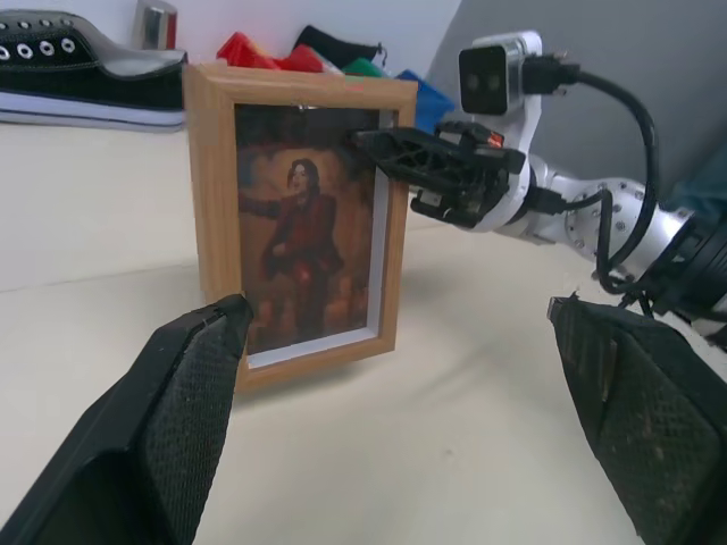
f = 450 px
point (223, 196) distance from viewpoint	21.3 cm
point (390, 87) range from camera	23.6 cm
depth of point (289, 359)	26.6 cm
